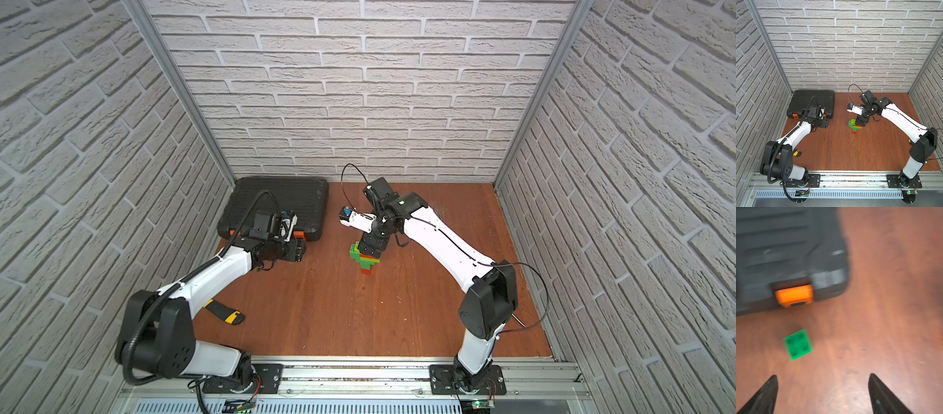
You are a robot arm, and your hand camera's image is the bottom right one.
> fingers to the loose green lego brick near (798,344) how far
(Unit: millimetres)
Around 86 mm.
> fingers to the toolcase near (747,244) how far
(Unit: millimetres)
Around 142 mm.
